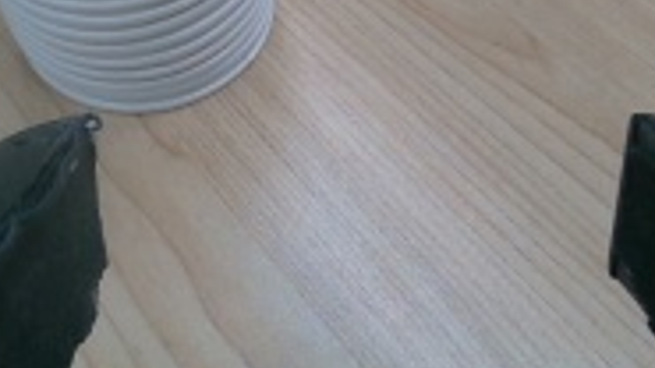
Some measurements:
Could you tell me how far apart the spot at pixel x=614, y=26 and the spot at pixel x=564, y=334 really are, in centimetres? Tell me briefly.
Roughly 9.0 centimetres.

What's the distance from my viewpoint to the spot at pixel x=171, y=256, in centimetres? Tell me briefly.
It's roughly 18.4 centimetres from the lens.

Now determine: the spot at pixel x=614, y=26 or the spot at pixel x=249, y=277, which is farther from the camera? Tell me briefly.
The farther one is the spot at pixel x=614, y=26.

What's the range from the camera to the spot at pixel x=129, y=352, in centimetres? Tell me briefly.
I'd say 17.4 centimetres.

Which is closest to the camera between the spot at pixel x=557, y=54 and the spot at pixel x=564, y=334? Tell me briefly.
Looks like the spot at pixel x=564, y=334.

